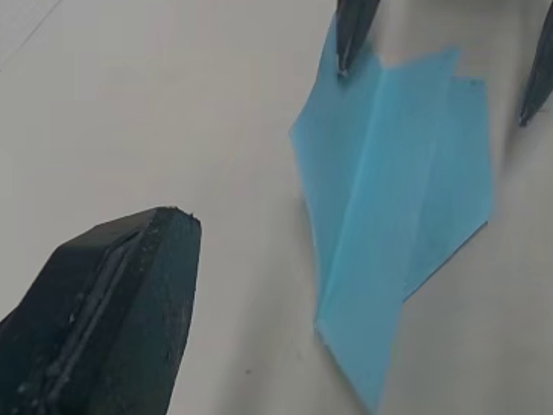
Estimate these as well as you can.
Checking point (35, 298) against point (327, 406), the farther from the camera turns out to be point (327, 406).
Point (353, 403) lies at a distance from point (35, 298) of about 13.5 centimeters.
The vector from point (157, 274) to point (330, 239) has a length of 13.6 centimeters.
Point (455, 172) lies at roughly 21.4 centimeters from the camera.
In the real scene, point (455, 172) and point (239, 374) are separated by 10.3 centimeters, point to point.
